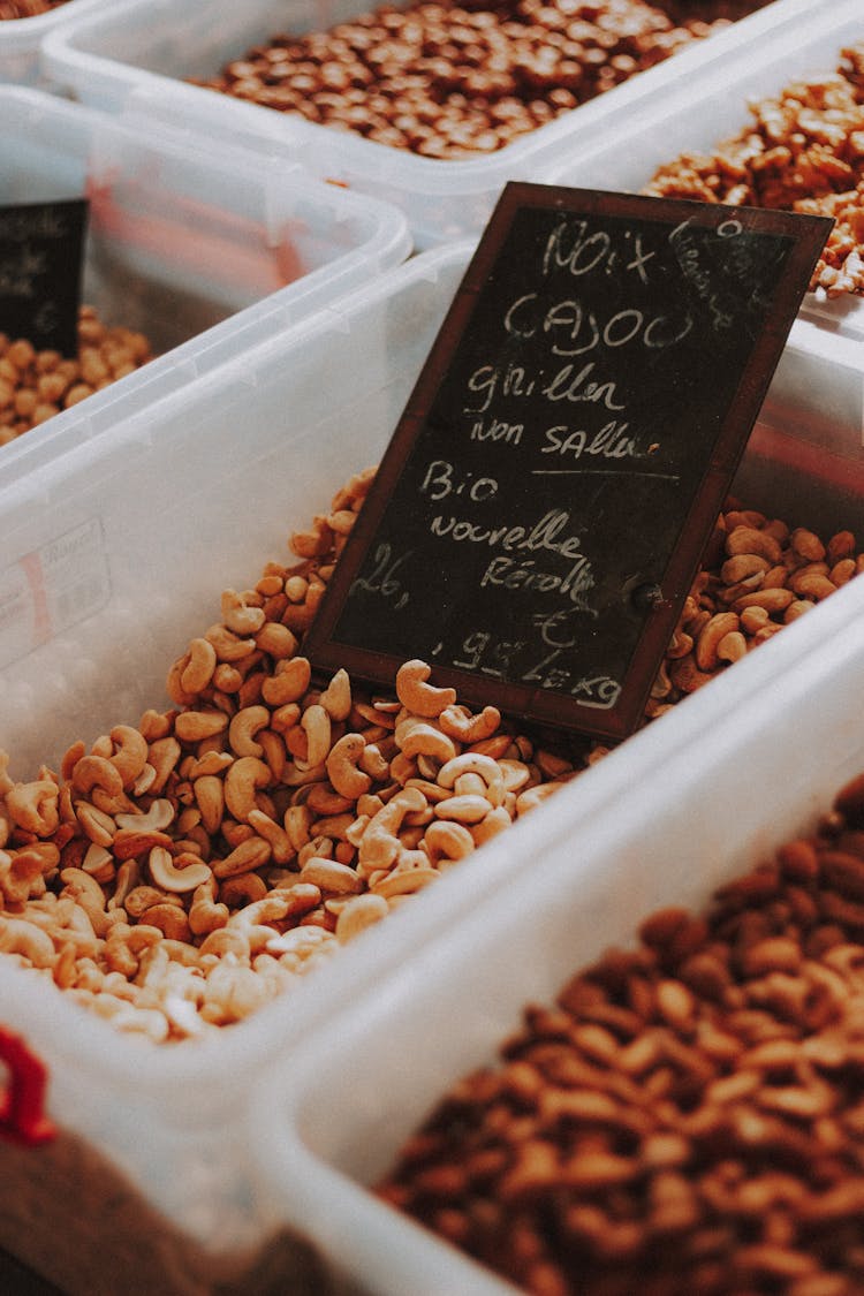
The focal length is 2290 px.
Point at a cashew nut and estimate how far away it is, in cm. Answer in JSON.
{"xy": [387, 831], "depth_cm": 71.4}
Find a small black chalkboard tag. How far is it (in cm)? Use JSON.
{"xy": [569, 452], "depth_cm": 78.5}
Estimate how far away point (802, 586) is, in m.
0.778
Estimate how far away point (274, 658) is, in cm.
79.7
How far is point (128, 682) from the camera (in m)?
0.817
